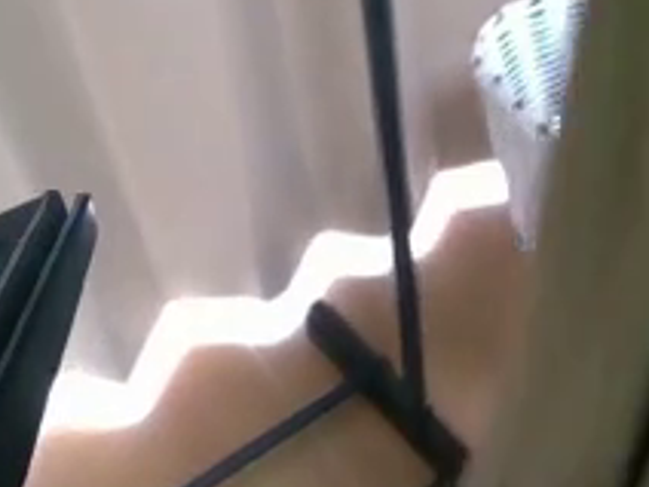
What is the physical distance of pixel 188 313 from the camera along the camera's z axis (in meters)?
1.104

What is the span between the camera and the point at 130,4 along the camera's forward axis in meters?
0.869

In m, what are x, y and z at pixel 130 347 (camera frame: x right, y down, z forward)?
(-0.212, 0.114, 1.103)

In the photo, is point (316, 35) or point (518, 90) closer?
point (518, 90)

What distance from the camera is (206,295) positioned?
43.21 inches

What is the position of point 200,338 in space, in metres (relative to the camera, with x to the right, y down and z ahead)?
(-0.139, 0.107, 1.135)

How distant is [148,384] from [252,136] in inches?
12.56

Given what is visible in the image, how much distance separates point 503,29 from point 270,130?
299mm

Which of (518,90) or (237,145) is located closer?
(518,90)

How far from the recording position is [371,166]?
1104 millimetres

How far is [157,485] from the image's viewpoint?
107.2 cm

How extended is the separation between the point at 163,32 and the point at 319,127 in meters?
0.210

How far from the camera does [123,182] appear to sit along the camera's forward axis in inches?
38.06

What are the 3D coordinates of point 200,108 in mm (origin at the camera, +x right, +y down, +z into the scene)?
(-118, -129, 966)

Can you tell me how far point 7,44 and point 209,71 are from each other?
18.6cm

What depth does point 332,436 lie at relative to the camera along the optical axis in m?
1.092

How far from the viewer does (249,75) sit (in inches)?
38.39

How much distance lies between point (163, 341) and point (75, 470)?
0.169m

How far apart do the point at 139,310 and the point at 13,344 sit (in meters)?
0.922

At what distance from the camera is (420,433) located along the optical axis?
41.77 inches
